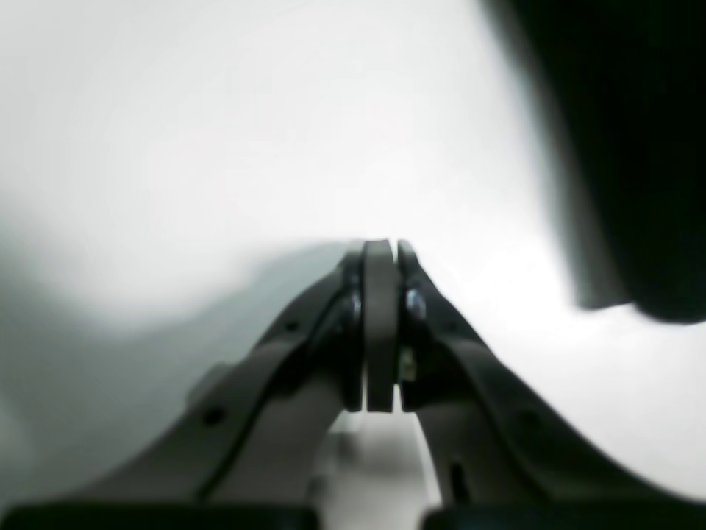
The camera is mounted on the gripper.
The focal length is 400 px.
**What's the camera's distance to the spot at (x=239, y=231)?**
125 mm

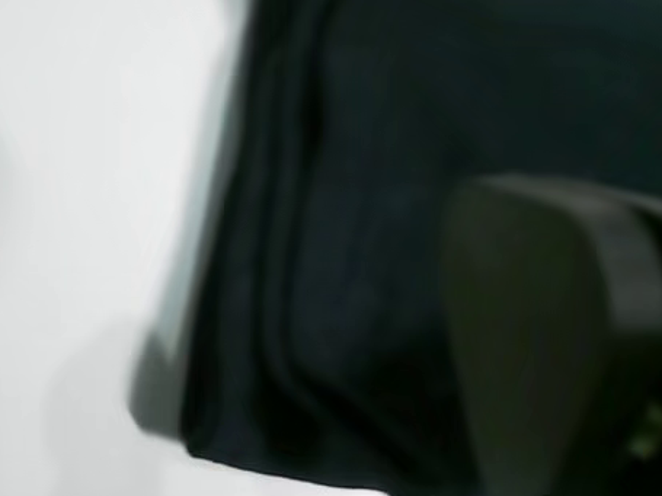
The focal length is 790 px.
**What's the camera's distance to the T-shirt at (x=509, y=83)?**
205 mm

